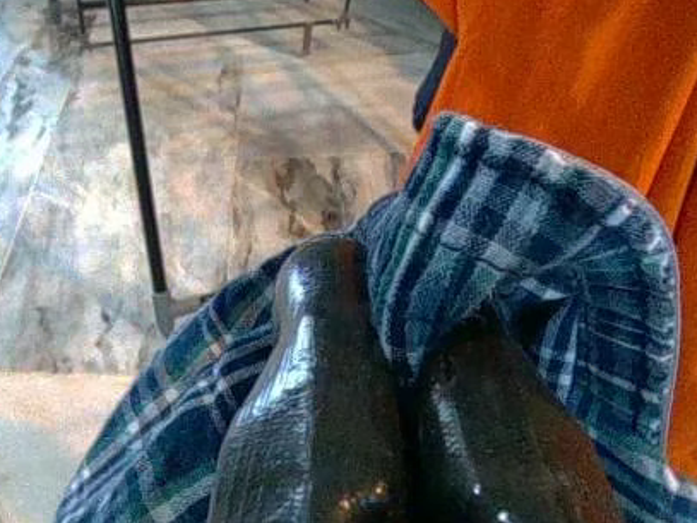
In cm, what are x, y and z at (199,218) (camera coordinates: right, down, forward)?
(-22.5, -6.5, 104.6)

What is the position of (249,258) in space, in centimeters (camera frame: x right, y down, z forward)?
(-14.5, -0.5, 101.4)

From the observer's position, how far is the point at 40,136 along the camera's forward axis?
1.098 meters

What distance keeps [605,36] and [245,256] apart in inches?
28.07

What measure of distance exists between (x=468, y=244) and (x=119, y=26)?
29.05 inches

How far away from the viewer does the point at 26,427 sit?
31.02 inches

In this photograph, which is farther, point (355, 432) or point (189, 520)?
point (189, 520)

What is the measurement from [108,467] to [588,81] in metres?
0.352

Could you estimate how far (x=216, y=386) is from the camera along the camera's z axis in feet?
0.356

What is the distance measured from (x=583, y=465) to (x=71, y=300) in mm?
929

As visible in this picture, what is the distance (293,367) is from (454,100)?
0.397 meters

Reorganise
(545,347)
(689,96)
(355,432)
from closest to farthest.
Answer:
(355,432) → (545,347) → (689,96)

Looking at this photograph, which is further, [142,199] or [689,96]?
[142,199]

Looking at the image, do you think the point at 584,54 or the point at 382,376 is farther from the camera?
the point at 584,54

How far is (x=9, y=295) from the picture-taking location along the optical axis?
89.7 cm

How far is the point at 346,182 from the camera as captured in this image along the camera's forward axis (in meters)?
1.167

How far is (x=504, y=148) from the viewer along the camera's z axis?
0.219ft

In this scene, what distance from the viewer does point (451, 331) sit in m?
0.073

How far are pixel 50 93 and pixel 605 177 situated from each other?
4.132 feet

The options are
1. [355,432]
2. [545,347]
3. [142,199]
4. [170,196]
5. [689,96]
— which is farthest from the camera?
[170,196]

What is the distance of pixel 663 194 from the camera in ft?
1.322

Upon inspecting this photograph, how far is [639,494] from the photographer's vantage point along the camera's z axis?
93 millimetres

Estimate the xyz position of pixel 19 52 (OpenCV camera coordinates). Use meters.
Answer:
(-0.595, -0.378, 1.232)
